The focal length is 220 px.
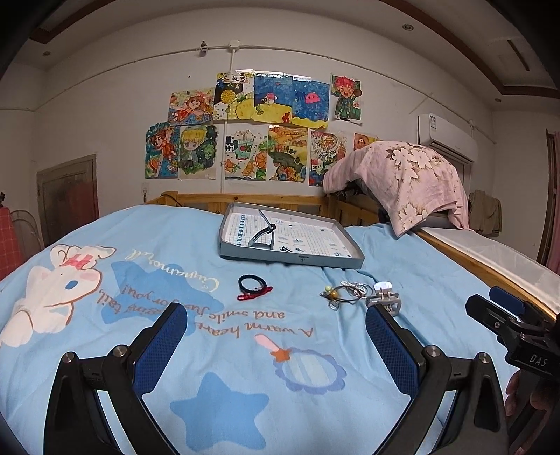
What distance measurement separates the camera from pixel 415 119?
1.251m

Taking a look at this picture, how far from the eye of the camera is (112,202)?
119.6 cm

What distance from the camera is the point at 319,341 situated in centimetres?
24.9

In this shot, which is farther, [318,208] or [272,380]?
[318,208]

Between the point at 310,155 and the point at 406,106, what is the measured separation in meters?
0.954

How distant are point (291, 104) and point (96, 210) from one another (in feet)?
5.178

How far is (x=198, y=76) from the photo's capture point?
1.006 meters

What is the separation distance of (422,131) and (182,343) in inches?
74.98

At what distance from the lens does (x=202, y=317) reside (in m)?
0.293

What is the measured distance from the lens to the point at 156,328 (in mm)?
76

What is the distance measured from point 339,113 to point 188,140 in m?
0.992

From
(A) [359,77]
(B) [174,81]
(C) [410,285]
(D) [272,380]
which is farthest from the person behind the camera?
(A) [359,77]

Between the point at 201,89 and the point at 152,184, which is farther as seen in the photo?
the point at 152,184

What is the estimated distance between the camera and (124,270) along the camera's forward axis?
0.968 feet

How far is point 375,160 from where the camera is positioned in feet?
2.489

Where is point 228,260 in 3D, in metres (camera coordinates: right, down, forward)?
(-0.104, 0.035, 0.453)

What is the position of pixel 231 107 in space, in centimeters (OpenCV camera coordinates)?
(-28.1, -83.9, 111.7)
